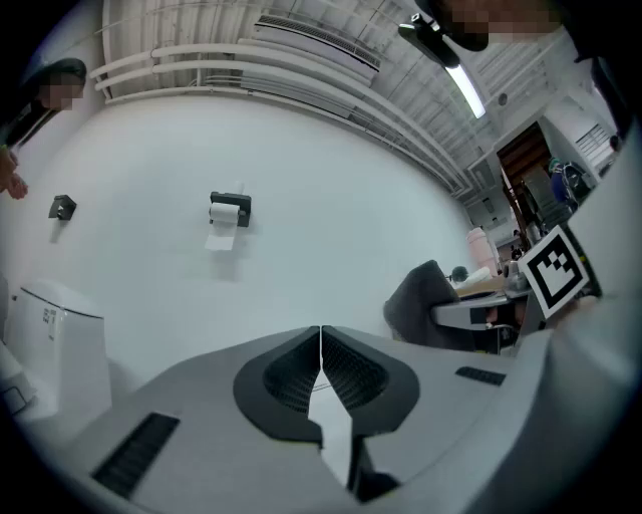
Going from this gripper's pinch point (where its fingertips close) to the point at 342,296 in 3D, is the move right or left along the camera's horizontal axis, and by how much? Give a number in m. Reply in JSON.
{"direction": "right", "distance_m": 0.094}

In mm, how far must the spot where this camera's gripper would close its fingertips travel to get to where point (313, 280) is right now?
546

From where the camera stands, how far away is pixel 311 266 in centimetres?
67.2

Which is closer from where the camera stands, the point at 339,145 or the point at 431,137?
the point at 339,145

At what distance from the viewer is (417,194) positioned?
5.104 feet

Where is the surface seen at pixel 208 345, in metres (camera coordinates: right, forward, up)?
(-0.382, 0.401, -0.309)

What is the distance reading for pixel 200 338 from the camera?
15.67 inches

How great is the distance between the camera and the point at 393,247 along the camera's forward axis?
3.185 ft

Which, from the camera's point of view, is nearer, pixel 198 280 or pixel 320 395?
pixel 320 395

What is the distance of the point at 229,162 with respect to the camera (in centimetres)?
69.2

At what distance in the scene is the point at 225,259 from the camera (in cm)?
53.1

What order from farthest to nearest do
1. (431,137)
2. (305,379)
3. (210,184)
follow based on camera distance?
1. (431,137)
2. (210,184)
3. (305,379)

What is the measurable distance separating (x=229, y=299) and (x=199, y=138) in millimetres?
1022

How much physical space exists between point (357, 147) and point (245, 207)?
1.428m

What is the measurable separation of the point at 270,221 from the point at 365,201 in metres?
0.701

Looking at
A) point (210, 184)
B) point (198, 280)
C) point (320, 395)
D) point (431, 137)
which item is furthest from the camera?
point (431, 137)

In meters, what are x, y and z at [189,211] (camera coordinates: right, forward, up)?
(-0.571, 0.524, 0.192)

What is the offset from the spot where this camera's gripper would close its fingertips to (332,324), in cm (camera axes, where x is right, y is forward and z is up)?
(4.4, 49.9, -24.2)

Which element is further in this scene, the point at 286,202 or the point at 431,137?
the point at 431,137

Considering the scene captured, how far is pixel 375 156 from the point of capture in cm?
146.2

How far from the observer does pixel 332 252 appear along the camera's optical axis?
0.745 meters

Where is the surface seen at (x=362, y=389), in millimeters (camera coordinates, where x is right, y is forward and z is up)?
(23, 66, -74)

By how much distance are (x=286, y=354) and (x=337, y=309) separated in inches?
24.08

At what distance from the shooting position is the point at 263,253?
23.82 inches

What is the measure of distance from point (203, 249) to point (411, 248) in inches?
50.93

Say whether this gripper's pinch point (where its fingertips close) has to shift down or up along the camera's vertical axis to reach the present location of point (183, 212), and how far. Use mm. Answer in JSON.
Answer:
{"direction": "up", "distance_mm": 241}

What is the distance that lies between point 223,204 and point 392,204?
4.013ft
